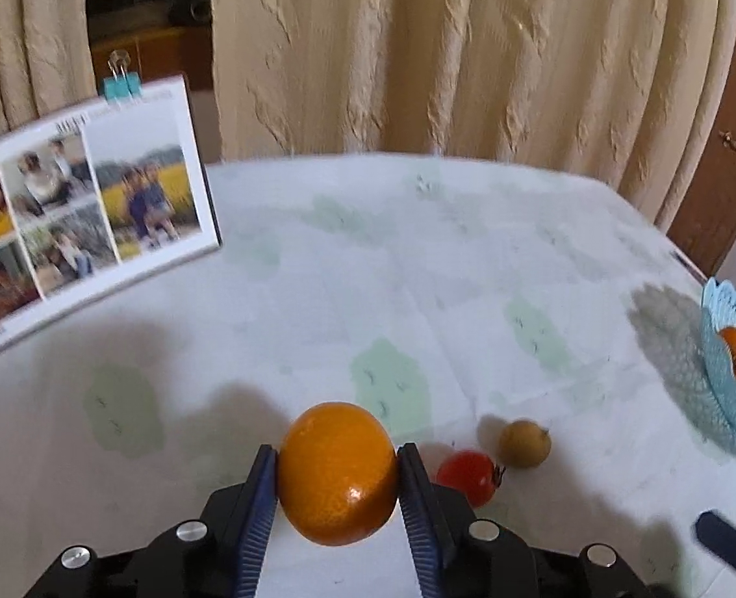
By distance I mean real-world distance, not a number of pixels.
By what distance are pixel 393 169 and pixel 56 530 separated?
42.7cm

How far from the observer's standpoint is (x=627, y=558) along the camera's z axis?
0.495 feet

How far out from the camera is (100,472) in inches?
6.22

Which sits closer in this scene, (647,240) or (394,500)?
(394,500)

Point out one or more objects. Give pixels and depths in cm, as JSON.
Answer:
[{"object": "orange", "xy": [337, 474], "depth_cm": 10.0}, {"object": "desk", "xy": [407, 262], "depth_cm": 31.5}]

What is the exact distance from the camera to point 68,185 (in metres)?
0.212

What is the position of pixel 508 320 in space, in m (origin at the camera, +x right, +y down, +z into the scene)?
(0.103, 0.014, 0.281)

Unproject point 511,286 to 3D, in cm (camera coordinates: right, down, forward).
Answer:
(11.7, -1.3, 31.2)

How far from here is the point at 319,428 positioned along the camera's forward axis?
0.360 ft

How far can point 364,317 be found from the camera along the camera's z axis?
0.265 metres

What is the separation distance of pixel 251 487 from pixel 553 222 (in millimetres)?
429

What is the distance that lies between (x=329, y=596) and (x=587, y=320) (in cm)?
27.8

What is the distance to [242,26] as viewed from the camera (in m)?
0.458

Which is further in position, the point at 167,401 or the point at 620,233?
the point at 620,233

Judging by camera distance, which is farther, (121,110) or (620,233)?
(620,233)

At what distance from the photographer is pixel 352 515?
0.323 ft

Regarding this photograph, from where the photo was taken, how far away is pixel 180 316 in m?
0.247

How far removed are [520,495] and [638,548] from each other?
8.7cm
